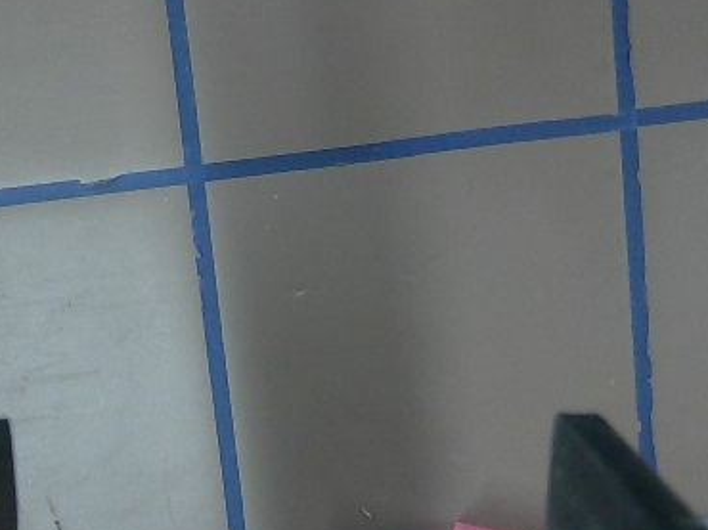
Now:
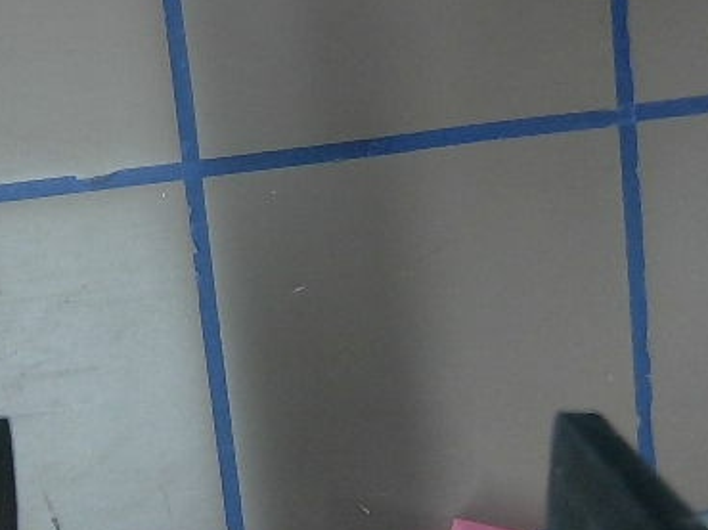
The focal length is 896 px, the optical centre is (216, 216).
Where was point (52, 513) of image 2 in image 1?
[54, 516]
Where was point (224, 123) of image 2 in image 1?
[227, 128]
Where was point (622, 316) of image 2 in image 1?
[623, 320]
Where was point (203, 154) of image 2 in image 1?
[206, 158]
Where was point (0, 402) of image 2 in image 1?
[3, 405]
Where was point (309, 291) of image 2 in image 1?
[311, 295]
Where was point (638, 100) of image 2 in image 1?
[639, 105]
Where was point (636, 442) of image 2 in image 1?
[637, 445]
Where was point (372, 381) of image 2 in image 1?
[373, 385]
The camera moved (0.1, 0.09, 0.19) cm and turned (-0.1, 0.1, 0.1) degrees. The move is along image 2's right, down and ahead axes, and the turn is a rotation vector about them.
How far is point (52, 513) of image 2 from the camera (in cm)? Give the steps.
Same point in image 1: (54, 516)
Lens distortion: small
With the camera's turn undone = (54, 516) rotated by (0.1, -0.1, -0.1) degrees = (53, 515)
Disparity in y = 515 - 513 = 2 px, too small to triangulate
Depth: about 51.2 cm
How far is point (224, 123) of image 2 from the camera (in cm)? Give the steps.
Same point in image 1: (227, 128)
Lens distortion: small
With the camera's turn undone = (227, 128) rotated by (0.1, -0.1, -0.1) degrees = (225, 126)
Disparity in y = 126 - 123 = 3 px, too small to triangulate
Depth: about 48.6 cm
